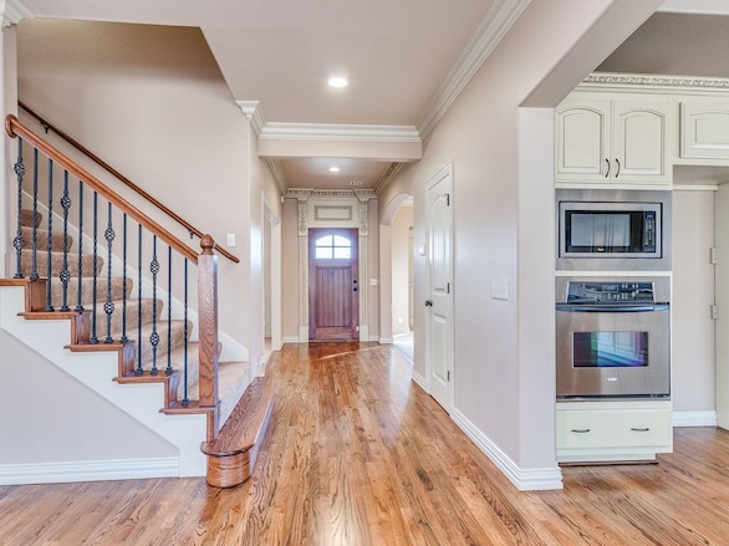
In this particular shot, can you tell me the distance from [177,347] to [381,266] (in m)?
4.22

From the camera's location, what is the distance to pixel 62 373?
6.93ft

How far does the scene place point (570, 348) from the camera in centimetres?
226

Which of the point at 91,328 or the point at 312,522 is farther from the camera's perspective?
the point at 91,328

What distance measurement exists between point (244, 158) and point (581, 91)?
8.35 feet

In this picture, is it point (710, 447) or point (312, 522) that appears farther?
point (710, 447)

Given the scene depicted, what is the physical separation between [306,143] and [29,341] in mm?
2795

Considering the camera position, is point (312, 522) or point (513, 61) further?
point (513, 61)

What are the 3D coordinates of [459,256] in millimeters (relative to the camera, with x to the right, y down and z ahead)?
(711, -122, 2976)

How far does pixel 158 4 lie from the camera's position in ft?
6.83

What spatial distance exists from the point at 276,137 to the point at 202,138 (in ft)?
2.53

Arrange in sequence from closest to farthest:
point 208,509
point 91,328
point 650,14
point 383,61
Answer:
point 650,14
point 208,509
point 91,328
point 383,61

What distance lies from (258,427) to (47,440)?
1.13 meters

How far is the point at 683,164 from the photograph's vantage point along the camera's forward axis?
242 centimetres

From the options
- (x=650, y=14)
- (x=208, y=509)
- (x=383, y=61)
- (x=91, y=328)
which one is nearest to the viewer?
(x=650, y=14)

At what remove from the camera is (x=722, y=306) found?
2890 millimetres

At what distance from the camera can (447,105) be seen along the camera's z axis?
319 centimetres

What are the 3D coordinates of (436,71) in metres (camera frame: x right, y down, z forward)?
(0.51, -1.46, 2.87)

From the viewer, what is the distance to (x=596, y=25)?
155 centimetres

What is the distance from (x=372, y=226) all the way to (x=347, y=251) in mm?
617

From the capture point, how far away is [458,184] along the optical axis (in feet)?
9.88

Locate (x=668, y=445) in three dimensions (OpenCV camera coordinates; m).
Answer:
(1.78, 1.01, 2.35)

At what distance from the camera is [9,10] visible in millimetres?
2112
